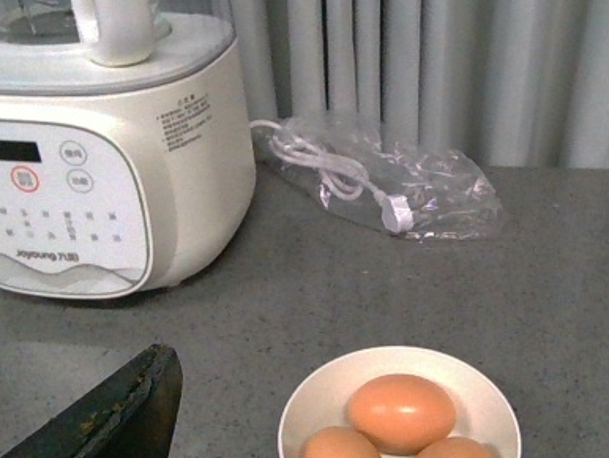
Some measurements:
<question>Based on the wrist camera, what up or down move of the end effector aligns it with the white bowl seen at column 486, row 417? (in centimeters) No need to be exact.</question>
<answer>18 centimeters down</answer>
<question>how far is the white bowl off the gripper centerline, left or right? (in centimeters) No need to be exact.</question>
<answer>5 centimeters right</answer>
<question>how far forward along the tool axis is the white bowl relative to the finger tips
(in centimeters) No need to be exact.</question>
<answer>16 centimeters</answer>
